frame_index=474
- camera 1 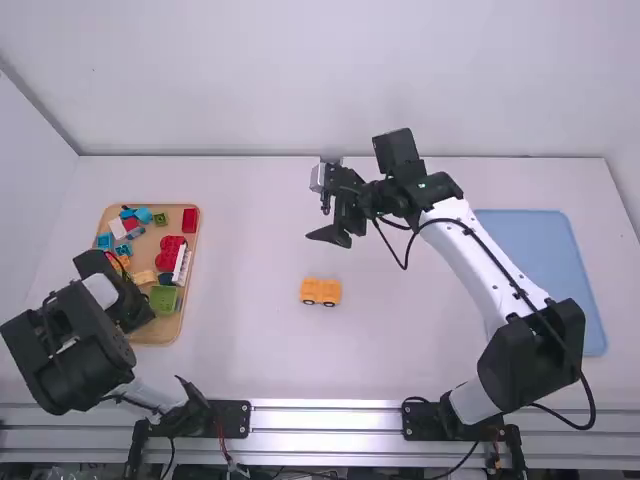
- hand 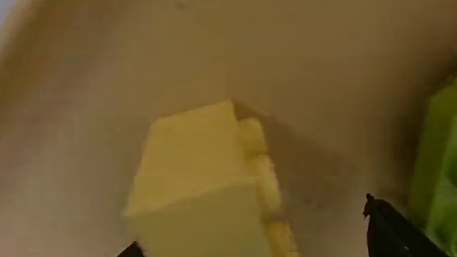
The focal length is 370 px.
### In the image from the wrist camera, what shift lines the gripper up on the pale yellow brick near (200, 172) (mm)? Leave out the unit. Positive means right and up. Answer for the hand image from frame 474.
-13, +35

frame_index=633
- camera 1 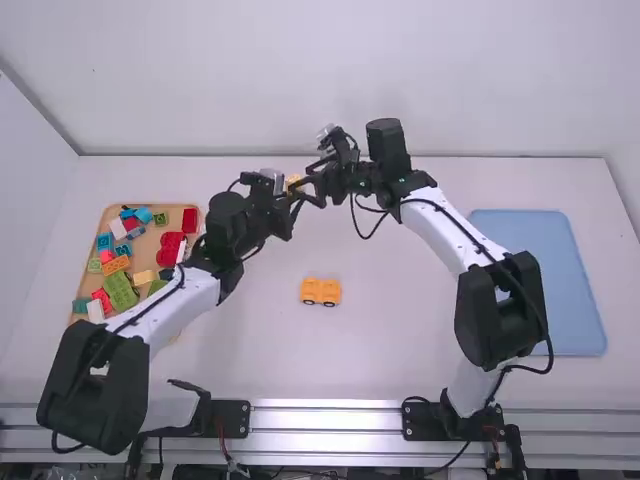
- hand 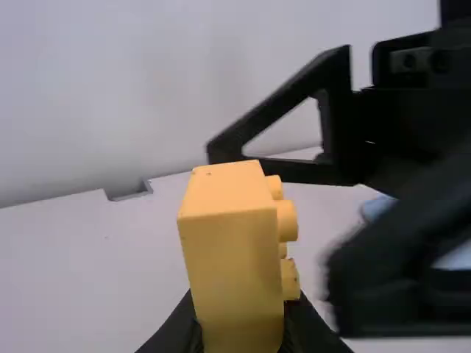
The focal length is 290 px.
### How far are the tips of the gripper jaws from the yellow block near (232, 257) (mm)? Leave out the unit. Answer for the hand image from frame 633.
42

